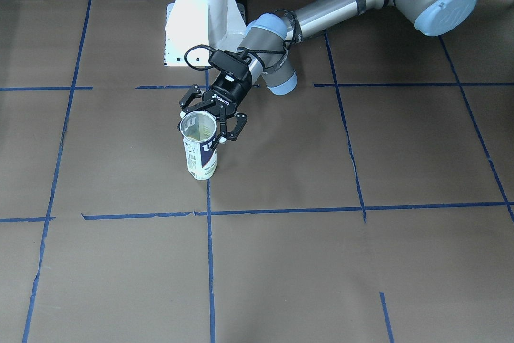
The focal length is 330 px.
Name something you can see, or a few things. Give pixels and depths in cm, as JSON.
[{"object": "clear tennis ball can", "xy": [198, 128], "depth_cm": 76.4}]
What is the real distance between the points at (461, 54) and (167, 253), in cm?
113.1
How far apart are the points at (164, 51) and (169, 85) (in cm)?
13.0
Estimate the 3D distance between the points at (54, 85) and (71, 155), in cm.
24.7
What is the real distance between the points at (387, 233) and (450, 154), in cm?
32.4
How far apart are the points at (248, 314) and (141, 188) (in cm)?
40.3
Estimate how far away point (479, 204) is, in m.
0.879
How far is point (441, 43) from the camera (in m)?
1.119
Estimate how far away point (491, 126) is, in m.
0.982
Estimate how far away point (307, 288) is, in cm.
77.0
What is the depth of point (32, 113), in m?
0.929
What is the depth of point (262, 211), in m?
0.841
